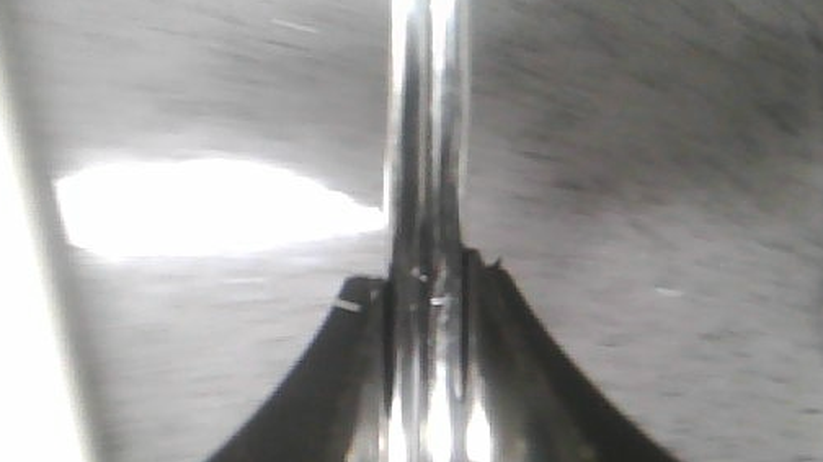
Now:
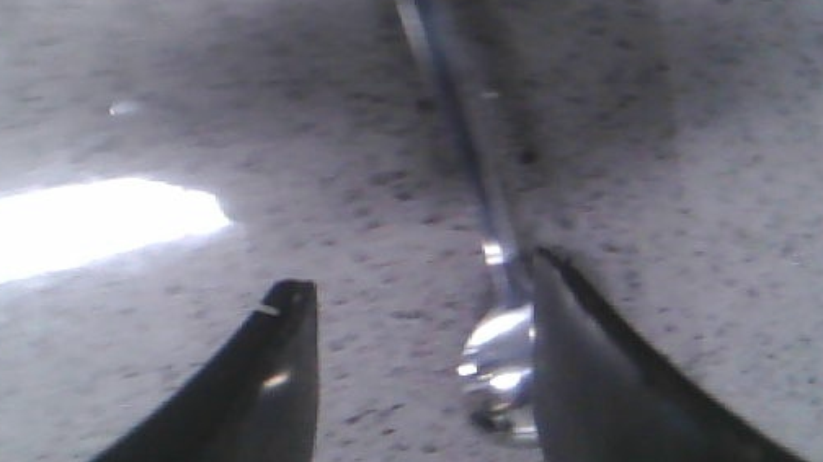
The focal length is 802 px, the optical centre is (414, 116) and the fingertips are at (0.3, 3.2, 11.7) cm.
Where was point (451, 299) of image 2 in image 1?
[821, 237]
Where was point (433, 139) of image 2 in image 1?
[821, 79]
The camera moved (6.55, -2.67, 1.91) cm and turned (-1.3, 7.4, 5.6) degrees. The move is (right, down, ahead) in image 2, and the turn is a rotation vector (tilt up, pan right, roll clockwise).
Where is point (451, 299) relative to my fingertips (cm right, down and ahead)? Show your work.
Match in image 1: (821, 237)
Lens distortion: small
Without the rotation = (821, 237) rotated by (1.3, -7.4, -5.6) degrees = (706, 179)
Parallax in x = 706 - 451 = 255 px
Pixels from centre = 706 - 414 = 292 px
Depth = (focal length * move right - pixels from centre * move ahead) / parallax = (802 * 6.55 - 292 * 1.91) / 255 = (5253.1 - 557.72) / 255 = 4695.38 / 255 = 18.4 cm
Right of the camera = (x - centre x) * depth / focal length = (451 - 414) * 18.4 / 802 = 0.8 cm
Down from the camera = (y - centre y) * depth / focal length = (299 - 116) * 18.4 / 802 = 4.2 cm
Offset = (right, down, depth) - fingertips = (0.8, 4.2, 18.4) - (0.3, 3.2, 11.7) = (0.5, 1.0, 6.7) cm
Between the fingers? no
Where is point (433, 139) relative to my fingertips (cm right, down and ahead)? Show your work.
Match in image 1: (821, 79)
Lens distortion: small
Without the rotation = (821, 79) rotated by (1.3, -7.4, -5.6) degrees = (693, 31)
Parallax in x = 693 - 433 = 260 px
Pixels from centre = 693 - 414 = 279 px
Depth = (focal length * move right - pixels from centre * move ahead) / parallax = (802 * 6.55 - 279 * 1.91) / 260 = (5253.1 - 532.89) / 260 = 4720.21 / 260 = 18.2 cm
Right of the camera = (x - centre x) * depth / focal length = (433 - 414) * 18.2 / 802 = 0.4 cm
Down from the camera = (y - centre y) * depth / focal length = (139 - 116) * 18.2 / 802 = 0.5 cm
Offset = (right, down, depth) - fingertips = (0.4, 0.5, 18.2) - (0.3, 3.2, 11.7) = (0.1, -2.7, 6.5) cm
Between the fingers? no
